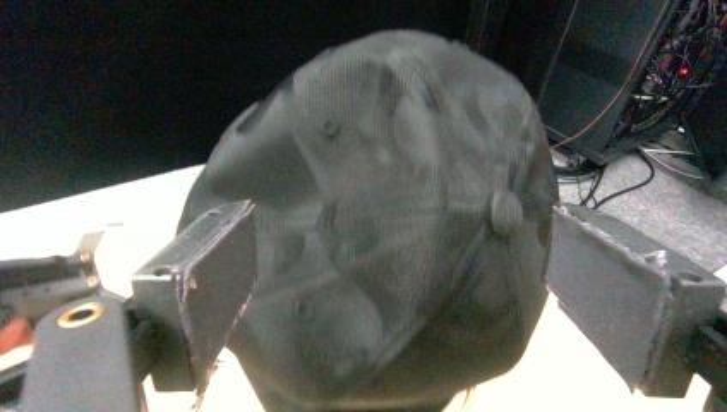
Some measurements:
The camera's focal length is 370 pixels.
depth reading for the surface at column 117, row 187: 110 cm
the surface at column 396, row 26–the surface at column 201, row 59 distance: 62 cm
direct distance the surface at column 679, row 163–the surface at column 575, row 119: 61 cm
